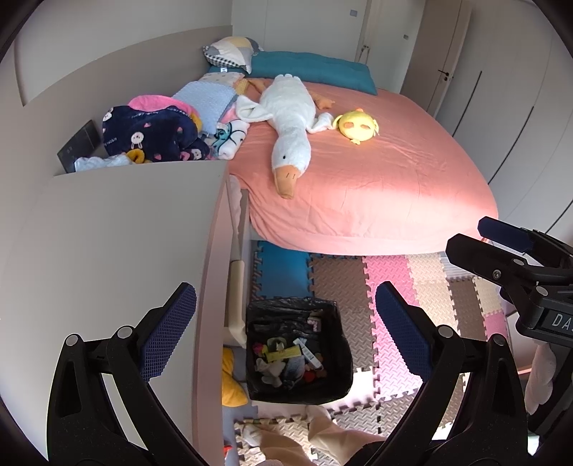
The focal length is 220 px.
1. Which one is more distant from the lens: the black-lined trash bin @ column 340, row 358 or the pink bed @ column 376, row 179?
The pink bed.
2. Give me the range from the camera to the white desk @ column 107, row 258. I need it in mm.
217 millimetres.
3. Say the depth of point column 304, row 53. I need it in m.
1.514 metres.
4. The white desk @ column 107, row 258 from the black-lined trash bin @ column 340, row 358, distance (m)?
0.754 metres.
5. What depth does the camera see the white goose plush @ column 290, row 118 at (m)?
0.833 metres.
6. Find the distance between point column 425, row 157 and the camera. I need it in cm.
99.9 centimetres.
